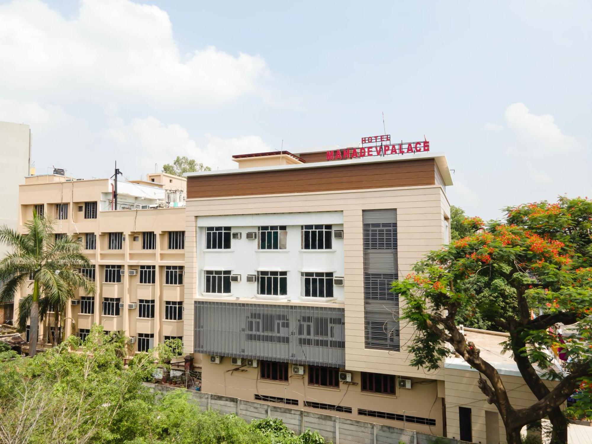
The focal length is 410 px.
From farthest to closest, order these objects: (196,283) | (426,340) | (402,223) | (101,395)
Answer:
1. (196,283)
2. (402,223)
3. (426,340)
4. (101,395)

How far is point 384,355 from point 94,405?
10.9 meters

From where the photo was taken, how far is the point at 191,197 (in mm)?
21141

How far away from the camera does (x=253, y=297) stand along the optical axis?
1980 cm

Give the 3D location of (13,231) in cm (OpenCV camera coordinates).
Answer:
(-1650, 54, 2397)

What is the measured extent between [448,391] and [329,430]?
475 cm

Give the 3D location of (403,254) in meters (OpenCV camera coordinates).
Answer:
(4.45, 1.34, 16.98)

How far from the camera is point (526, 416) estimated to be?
448 inches

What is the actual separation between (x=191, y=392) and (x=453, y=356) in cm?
1127

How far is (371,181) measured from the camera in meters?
17.8

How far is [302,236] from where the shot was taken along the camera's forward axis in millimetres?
19125

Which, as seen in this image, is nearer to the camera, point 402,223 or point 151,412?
point 151,412

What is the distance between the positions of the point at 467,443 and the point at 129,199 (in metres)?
25.2

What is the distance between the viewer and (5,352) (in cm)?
1680

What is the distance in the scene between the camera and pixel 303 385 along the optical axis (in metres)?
19.0

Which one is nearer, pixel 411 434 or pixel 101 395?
pixel 101 395

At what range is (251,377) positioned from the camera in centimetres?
1995

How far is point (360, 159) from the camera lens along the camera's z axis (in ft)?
58.4

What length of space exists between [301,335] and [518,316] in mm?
15173

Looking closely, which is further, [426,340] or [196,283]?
[196,283]

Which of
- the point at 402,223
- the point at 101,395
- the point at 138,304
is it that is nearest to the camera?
the point at 101,395

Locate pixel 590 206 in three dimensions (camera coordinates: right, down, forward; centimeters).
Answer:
(868, -45, 1211)

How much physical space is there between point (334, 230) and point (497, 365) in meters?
8.22
